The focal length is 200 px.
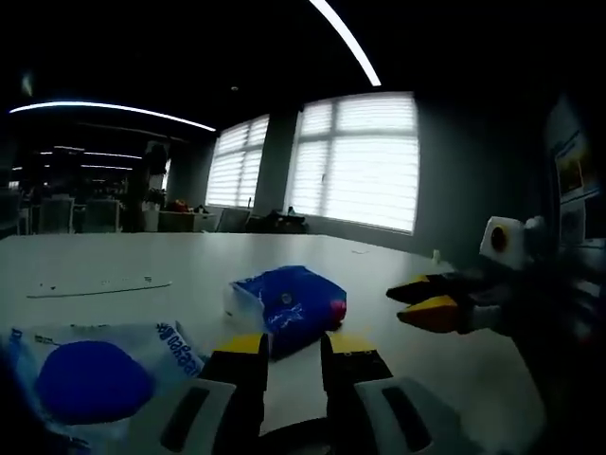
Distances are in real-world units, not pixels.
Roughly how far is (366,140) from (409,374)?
2.528 metres

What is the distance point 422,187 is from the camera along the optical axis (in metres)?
1.779

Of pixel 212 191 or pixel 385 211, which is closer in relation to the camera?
pixel 385 211

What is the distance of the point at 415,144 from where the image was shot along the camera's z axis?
1.797 meters

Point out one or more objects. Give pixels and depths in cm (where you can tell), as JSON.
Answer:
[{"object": "windows", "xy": [361, 160]}, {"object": "white table", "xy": [142, 261], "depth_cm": 35.6}, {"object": "blue soft pack", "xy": [290, 305], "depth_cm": 21.9}]

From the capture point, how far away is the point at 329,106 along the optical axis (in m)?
2.463

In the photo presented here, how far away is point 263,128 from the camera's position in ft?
10.842

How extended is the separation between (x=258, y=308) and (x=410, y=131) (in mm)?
2466

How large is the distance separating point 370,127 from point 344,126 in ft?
1.266

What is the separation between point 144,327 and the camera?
13.4 cm

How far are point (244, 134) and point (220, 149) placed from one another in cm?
93.6

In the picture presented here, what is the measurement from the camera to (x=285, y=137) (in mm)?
2912

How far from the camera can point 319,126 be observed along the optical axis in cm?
257.4

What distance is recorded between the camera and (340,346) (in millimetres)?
83

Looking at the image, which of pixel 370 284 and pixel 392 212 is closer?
pixel 370 284

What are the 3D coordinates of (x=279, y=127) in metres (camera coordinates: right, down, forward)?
(-0.348, -1.888, 2.992)

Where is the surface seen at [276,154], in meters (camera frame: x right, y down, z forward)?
(-0.395, -1.368, 3.023)

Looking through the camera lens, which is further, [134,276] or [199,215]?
[199,215]
